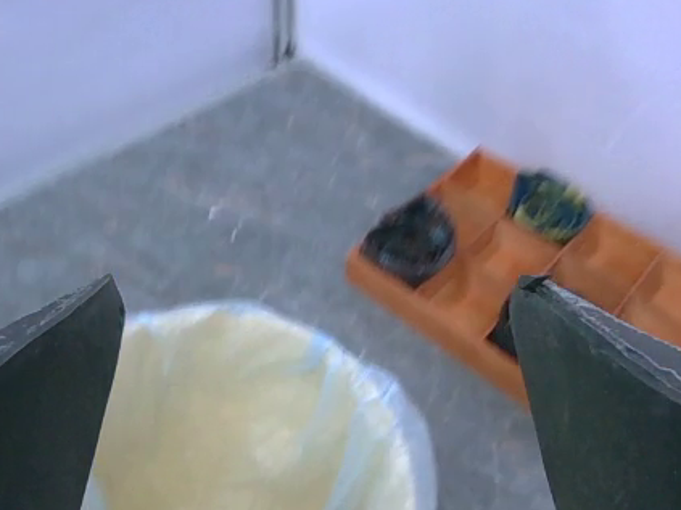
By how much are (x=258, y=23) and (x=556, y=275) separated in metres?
0.622

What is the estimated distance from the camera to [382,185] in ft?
3.015

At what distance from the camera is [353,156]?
37.51 inches

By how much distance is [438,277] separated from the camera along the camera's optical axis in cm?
76.6

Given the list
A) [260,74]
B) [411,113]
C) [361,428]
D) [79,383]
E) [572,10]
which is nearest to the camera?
[79,383]

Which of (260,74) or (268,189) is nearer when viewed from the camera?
(268,189)

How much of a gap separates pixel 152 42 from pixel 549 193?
58.4 centimetres

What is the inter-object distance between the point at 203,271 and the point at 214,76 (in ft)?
1.369

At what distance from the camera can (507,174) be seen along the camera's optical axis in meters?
0.890

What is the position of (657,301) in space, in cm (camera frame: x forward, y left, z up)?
(78.7, -35.3, -5.1)

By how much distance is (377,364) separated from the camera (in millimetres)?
733

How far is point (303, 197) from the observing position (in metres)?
0.895

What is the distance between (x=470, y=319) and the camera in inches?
30.40

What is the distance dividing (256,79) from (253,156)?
7.52 inches

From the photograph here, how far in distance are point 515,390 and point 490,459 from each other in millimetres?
74

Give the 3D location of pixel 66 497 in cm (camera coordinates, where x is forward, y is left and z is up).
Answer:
(11.8, 4.6, -4.1)

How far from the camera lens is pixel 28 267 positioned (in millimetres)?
790

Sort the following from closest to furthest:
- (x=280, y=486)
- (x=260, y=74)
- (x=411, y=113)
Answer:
1. (x=280, y=486)
2. (x=411, y=113)
3. (x=260, y=74)

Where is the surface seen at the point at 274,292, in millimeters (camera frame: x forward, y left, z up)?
(790, 75, -41)

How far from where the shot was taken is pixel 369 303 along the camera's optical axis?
78.6 cm

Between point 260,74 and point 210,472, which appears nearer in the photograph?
point 210,472

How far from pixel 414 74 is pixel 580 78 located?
0.843ft

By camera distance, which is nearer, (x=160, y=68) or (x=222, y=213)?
(x=222, y=213)
